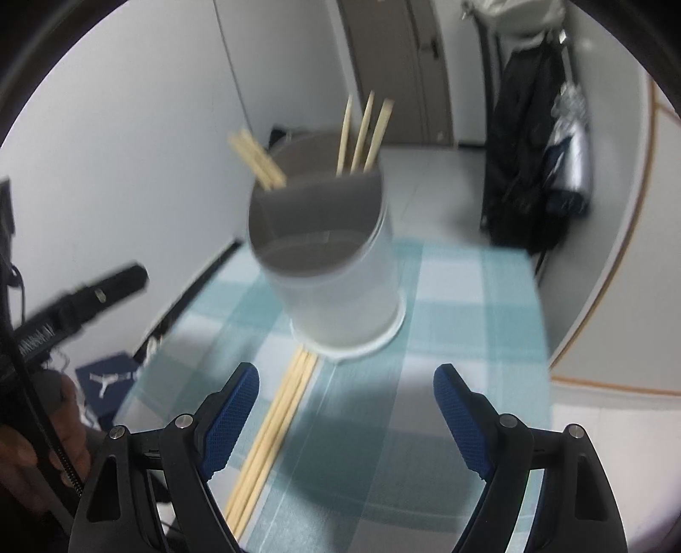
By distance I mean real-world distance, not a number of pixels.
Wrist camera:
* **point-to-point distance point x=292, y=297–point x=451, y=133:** 249.3cm
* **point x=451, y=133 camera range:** 192.6cm
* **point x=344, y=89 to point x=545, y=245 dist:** 234.5cm
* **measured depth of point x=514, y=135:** 31.2cm
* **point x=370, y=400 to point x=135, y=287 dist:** 19.3cm
